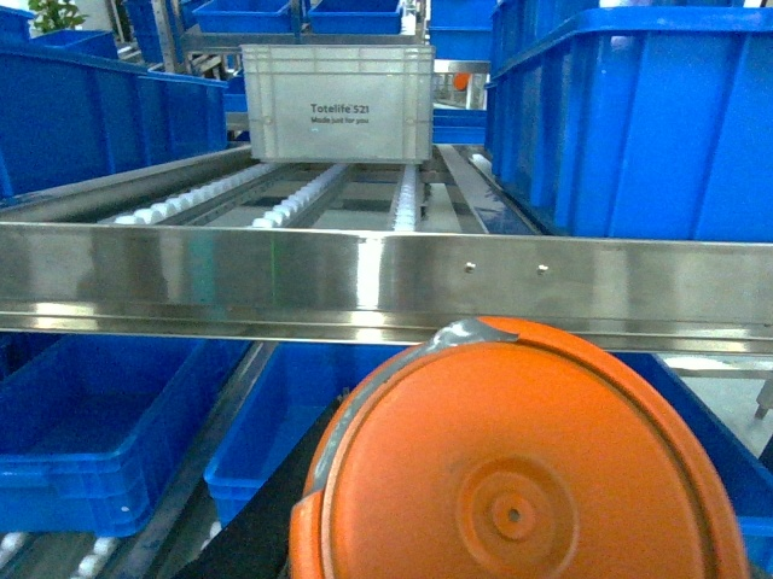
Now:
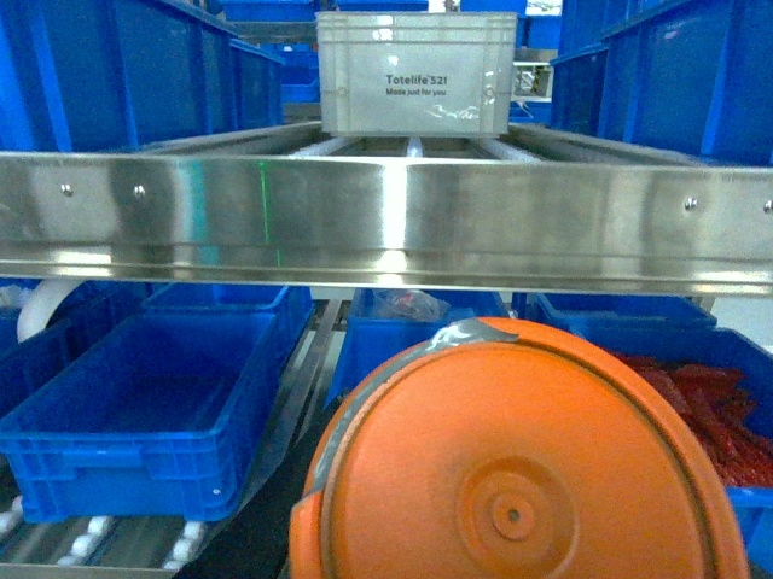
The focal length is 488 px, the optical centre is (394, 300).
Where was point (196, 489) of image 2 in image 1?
[104, 507]
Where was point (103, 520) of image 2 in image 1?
[17, 536]
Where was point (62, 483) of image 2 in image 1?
out of view
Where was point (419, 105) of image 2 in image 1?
[343, 133]
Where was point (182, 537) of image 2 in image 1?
[91, 552]
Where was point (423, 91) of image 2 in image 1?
[346, 119]
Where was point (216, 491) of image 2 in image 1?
[125, 508]
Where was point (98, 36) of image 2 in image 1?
out of view
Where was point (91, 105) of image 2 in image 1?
out of view
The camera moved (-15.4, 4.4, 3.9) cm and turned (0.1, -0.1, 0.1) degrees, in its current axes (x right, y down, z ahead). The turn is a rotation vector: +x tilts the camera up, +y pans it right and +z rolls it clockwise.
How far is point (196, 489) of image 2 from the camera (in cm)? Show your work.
In image 1: (104, 507)
Lens distortion: small
Corrected for the turn = (104, 507) rotated by (-0.1, 0.1, -0.1) degrees = (105, 508)
Parallax in x = 105 − 196 = -91 px
Pixels from centre = 105 − 394 = -289 px
Depth = (focal length × move right − pixels from centre × move ahead) ÷ parallax = (488 × (-15.4) − (-289) × 3.9) ÷ (-91) = (-7515.2 − (-1127.1)) ÷ (-91) = -6388.1 ÷ (-91) = 70.2 cm
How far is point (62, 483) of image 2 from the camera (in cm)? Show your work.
In image 1: out of view, so can't triangulate
Depth by eye ≈ 69.9 cm
